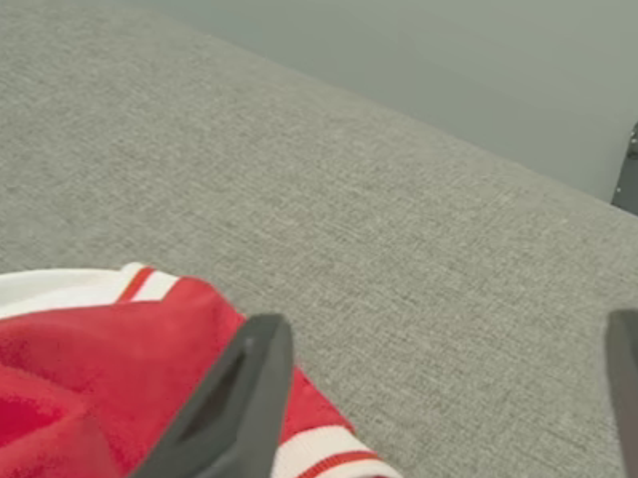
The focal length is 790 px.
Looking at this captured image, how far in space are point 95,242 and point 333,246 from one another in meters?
0.065

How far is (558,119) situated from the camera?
1.853 ft

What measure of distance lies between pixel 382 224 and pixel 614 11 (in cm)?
34.8

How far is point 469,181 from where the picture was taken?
24.9 cm

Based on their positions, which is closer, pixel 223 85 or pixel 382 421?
pixel 382 421

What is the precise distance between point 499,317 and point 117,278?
101mm

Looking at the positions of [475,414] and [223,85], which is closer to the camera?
[475,414]

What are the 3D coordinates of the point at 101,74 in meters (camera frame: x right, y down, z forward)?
(-0.076, -0.058, 0.290)

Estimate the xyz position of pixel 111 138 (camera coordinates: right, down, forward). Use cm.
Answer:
(-6.5, -3.2, 26.0)

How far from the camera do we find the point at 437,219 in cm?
23.4

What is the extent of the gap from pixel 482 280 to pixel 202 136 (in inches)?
4.14

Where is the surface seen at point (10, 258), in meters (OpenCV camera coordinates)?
(-0.082, 0.005, 0.221)

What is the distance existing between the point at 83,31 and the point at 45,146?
0.075 meters

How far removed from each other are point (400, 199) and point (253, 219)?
0.148 feet

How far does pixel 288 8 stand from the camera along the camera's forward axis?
2.184 ft

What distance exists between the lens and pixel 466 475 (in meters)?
0.172

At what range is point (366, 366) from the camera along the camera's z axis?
19.4 cm

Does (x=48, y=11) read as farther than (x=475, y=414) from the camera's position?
Yes

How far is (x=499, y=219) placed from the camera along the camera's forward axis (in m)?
0.235

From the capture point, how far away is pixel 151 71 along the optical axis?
0.291 m

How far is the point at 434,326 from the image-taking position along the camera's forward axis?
203 millimetres
